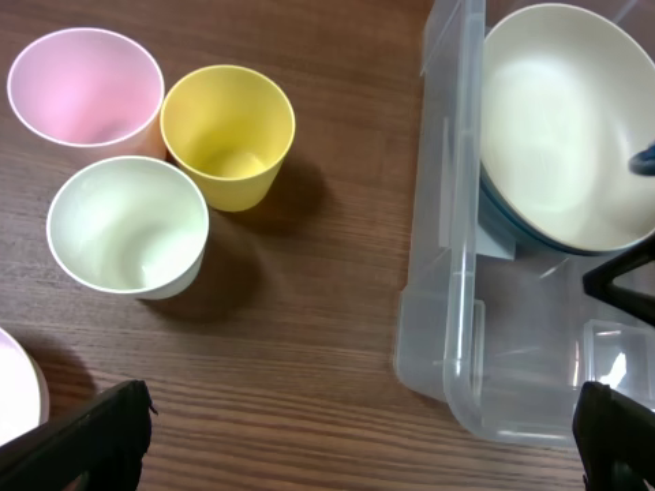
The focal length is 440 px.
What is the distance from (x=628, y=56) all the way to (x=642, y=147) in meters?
0.07

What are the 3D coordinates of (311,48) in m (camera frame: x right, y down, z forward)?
(-0.013, -0.173, 0.391)

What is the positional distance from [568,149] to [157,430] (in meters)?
0.38

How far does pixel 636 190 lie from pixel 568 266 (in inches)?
3.28

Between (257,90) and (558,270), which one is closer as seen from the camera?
(257,90)

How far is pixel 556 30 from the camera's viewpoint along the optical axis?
13.19 inches

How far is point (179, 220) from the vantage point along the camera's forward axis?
0.30m

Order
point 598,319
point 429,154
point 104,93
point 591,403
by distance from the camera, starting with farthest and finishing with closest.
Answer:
point 598,319
point 429,154
point 104,93
point 591,403

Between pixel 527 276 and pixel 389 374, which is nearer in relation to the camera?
pixel 389 374

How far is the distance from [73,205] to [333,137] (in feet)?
0.66

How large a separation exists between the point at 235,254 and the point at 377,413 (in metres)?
0.15

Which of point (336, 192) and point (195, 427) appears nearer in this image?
point (195, 427)

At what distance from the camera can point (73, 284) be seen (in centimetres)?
30.6

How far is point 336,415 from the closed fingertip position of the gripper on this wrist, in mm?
231

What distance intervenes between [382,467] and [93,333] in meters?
0.21

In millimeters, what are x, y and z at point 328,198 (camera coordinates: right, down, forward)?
(1, -37, 354)

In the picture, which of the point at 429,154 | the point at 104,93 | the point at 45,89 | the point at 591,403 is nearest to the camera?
the point at 591,403

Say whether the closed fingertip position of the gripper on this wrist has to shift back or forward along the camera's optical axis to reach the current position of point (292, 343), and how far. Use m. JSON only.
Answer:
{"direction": "forward", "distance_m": 0.224}

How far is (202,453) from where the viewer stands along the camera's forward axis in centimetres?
29.1

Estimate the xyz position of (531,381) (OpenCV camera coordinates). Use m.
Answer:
(0.164, 0.109, 0.341)

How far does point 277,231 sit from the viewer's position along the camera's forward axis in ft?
1.11

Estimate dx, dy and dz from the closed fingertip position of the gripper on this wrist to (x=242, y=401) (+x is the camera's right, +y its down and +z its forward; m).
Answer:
(-0.064, 0.071, 0.208)

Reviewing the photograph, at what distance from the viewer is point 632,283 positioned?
28.1cm

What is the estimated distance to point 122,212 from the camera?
28.7 cm

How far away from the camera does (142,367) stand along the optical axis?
299 millimetres

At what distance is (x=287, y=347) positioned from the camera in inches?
12.50

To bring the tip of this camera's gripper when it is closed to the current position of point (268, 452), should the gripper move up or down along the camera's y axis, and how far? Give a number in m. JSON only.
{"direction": "down", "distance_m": 0.103}
